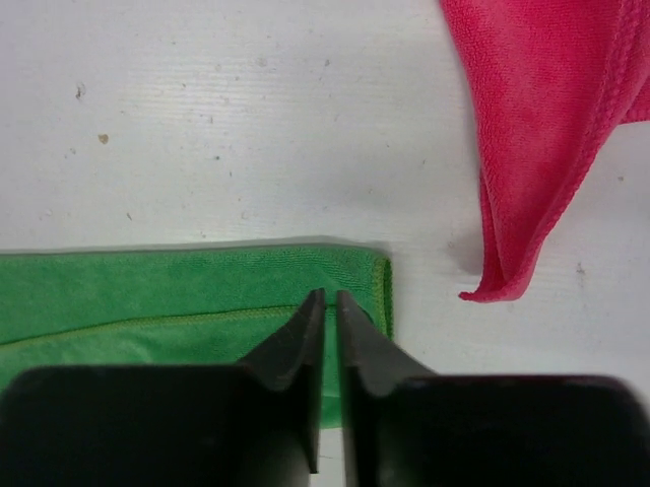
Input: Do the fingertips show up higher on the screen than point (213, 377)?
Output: Yes.
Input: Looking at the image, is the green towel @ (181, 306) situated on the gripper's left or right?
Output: Left.
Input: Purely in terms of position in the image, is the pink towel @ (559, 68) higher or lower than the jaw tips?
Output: Higher.
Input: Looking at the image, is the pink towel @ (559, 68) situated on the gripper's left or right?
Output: Right.
